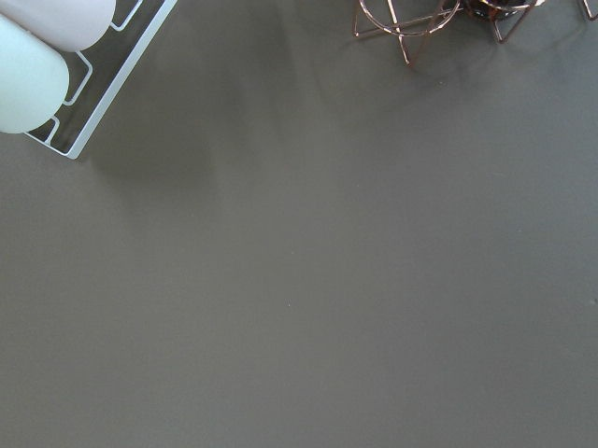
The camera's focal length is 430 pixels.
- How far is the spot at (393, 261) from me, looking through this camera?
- Roughly 39.1 cm from the viewpoint.
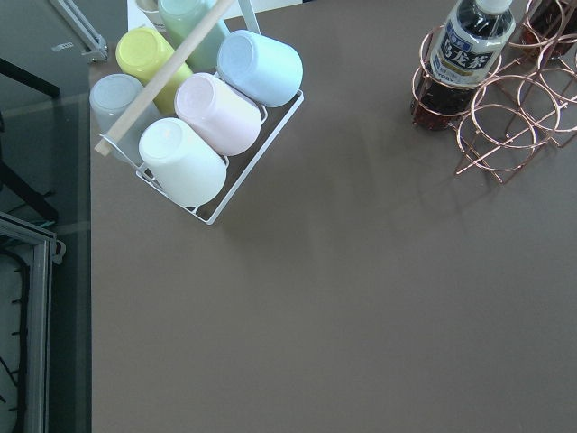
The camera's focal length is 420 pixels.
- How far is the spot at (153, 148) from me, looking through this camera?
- Roughly 42.3 cm from the viewpoint.
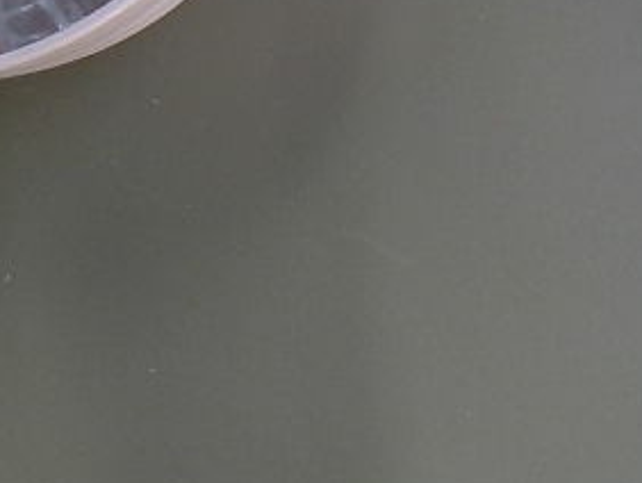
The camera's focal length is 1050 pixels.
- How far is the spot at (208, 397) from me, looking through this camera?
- Roughly 35.8 cm from the viewpoint.
